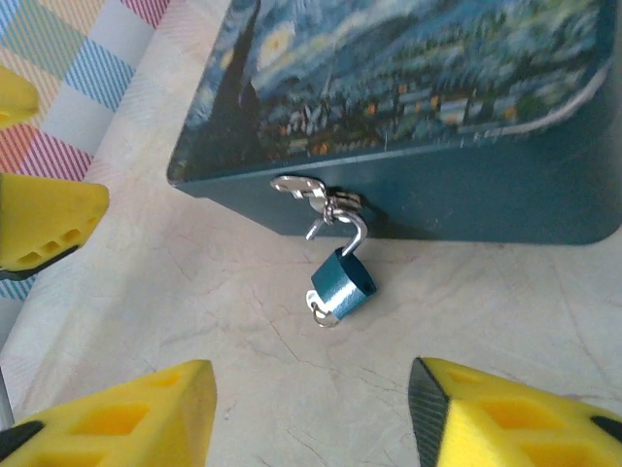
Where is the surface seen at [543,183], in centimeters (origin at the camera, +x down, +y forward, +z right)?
(-1.3, 9.5, 6.0)

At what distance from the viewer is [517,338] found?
12.9cm

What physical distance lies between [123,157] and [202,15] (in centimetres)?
21.3

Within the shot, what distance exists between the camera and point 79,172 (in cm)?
64.3

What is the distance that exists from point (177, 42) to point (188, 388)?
56.2 cm

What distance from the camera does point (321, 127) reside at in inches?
4.67

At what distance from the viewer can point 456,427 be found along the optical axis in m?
0.066

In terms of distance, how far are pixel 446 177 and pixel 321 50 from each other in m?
0.066

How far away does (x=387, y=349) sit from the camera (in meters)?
0.159

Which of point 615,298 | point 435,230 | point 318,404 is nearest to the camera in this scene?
point 615,298

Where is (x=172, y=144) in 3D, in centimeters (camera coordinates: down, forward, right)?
(-9.5, 40.0, -14.1)

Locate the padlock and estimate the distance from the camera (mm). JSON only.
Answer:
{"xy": [341, 284], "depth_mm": 163}

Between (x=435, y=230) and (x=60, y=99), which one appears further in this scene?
(x=60, y=99)

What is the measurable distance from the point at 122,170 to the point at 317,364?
0.407 m

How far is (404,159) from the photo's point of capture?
99mm

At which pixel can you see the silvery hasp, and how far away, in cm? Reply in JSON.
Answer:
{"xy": [296, 185], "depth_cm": 13.3}

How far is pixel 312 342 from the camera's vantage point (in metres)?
0.186

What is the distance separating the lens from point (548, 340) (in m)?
0.123

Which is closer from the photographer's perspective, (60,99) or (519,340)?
(519,340)
